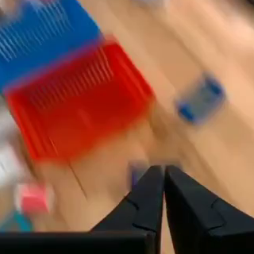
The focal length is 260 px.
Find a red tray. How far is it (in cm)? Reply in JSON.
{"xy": [77, 101], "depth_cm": 35.5}
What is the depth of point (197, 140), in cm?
32.4
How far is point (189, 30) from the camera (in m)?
0.39
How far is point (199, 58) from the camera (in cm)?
36.8
